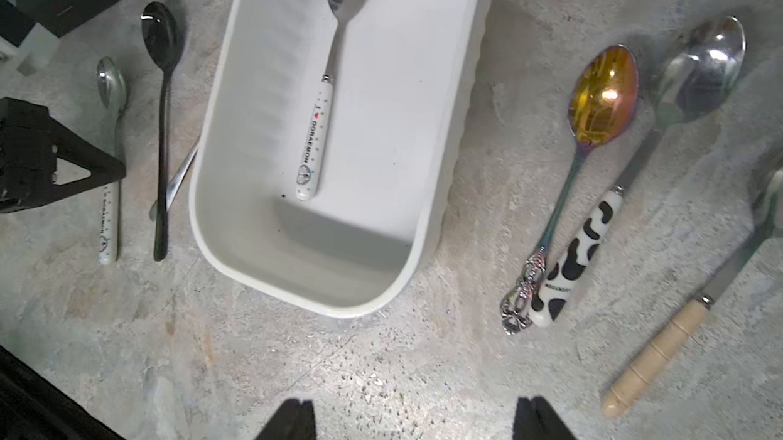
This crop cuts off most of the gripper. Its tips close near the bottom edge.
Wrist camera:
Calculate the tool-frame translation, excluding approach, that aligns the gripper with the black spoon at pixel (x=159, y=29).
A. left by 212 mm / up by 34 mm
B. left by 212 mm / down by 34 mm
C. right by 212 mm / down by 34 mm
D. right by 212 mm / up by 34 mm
A
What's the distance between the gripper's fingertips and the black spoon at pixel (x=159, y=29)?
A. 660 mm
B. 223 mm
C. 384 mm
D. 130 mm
C
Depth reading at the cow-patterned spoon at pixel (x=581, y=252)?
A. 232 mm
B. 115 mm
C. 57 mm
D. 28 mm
A
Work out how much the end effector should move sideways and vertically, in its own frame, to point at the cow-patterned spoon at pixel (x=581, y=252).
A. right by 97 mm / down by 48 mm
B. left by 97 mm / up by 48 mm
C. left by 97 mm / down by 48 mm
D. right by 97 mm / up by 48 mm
A
